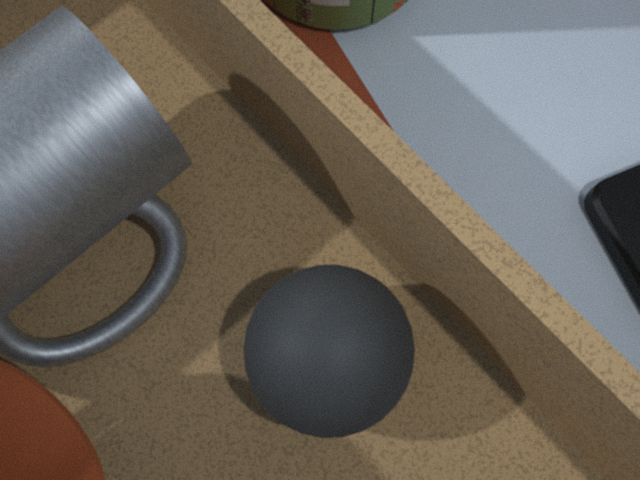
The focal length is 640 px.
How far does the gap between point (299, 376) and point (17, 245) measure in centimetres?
9.2

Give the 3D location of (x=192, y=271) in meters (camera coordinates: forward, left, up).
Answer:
(0.250, 0.050, -0.012)

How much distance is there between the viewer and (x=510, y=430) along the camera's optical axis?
0.233 m

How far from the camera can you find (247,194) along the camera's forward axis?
0.259 m

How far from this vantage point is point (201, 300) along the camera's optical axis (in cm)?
24.7

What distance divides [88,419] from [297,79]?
0.478 feet

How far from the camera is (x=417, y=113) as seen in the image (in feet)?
0.892

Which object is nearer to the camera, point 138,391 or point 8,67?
point 8,67

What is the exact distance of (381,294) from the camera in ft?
0.661

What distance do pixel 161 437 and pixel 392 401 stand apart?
0.091 meters

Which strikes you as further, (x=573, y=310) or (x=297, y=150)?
(x=297, y=150)

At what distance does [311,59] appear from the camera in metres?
0.193

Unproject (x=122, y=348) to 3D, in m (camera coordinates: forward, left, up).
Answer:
(0.243, 0.075, -0.041)

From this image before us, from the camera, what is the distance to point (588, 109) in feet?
0.890

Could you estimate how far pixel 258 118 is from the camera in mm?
267

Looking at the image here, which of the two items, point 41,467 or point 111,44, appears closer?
point 41,467

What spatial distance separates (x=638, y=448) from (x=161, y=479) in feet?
0.517
